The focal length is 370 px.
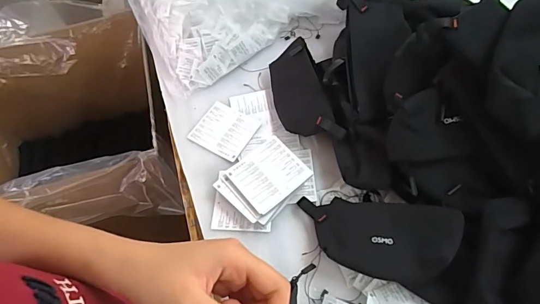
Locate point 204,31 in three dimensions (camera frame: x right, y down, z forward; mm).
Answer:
(-119, -219, 681)

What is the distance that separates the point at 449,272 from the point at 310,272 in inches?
7.05

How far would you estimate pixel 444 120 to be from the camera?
514 millimetres

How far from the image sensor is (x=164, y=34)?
712mm

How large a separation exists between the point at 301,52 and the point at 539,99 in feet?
1.15

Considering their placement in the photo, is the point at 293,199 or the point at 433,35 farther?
the point at 293,199

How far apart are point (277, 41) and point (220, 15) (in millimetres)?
128

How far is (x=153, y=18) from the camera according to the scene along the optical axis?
73.7 cm

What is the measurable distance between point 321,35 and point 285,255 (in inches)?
17.87

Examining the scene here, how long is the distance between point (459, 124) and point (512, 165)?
85mm

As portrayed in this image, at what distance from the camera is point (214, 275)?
250mm

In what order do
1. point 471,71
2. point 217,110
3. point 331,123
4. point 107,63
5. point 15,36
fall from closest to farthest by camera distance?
point 471,71, point 331,123, point 217,110, point 15,36, point 107,63

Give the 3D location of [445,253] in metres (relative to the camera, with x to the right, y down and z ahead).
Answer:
(0.213, 0.124, 0.455)

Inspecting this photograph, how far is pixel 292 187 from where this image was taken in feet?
1.84

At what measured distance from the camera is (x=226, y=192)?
0.57 metres

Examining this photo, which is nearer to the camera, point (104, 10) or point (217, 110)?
point (217, 110)

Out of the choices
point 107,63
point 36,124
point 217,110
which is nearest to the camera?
point 217,110

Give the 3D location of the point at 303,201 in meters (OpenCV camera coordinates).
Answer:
(0.050, 0.074, 0.564)

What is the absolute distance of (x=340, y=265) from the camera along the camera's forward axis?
0.52 metres

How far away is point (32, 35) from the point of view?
100.3 centimetres

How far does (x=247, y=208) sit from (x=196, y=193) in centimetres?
9.4

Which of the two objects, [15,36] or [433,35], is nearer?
[433,35]

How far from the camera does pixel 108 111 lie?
129.7 cm
